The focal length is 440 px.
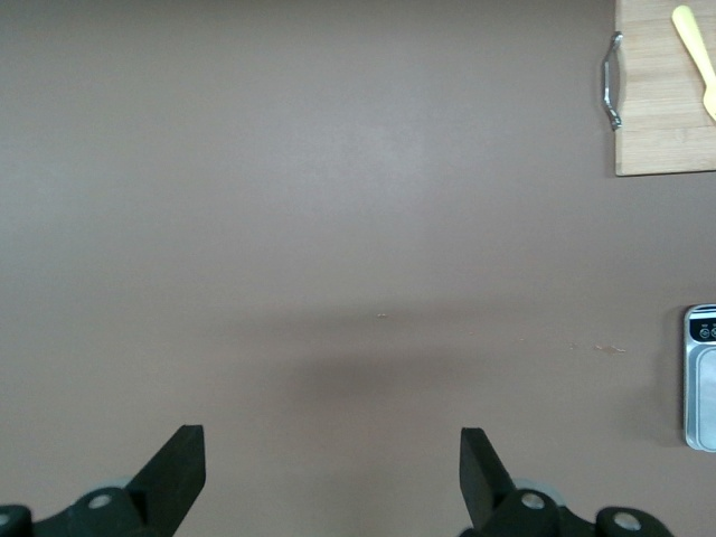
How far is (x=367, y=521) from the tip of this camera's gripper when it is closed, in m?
0.562

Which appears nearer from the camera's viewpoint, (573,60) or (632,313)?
(573,60)

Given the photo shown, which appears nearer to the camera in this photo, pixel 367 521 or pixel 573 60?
pixel 573 60

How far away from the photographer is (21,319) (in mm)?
615

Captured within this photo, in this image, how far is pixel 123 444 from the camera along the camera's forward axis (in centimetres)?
63.4

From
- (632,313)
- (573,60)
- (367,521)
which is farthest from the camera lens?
(367,521)

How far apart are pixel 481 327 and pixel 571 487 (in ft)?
0.894

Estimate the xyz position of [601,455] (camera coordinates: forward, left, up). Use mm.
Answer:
(613, -342, -260)

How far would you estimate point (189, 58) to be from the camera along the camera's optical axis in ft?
1.851

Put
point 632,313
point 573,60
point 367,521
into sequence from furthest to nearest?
point 367,521 > point 632,313 > point 573,60

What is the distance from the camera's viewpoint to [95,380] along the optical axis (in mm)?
623

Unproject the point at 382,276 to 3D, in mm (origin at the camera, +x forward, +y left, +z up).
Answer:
(592, -28, -5)

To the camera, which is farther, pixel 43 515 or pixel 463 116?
pixel 43 515

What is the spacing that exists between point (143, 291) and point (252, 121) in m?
0.279

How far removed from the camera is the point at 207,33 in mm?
560

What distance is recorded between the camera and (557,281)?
586 mm

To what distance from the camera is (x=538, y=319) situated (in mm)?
593

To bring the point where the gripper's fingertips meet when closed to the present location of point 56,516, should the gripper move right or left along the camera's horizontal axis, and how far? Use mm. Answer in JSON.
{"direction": "left", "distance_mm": 63}

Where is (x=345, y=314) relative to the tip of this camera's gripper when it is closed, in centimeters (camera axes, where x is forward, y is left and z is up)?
(43.6, 1.2, 0.5)

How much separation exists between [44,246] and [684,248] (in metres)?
0.876

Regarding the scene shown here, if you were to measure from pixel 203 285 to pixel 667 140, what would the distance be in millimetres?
641

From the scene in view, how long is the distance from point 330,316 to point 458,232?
0.208 m

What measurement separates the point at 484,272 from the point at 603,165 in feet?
0.681

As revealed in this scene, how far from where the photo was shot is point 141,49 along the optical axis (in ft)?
1.853

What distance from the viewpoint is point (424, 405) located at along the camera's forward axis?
2.008 feet

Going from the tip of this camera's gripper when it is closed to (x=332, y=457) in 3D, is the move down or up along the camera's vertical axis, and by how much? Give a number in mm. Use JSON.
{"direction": "down", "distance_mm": 204}

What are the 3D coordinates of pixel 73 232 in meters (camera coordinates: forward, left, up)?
(0.597, 0.400, 0.057)
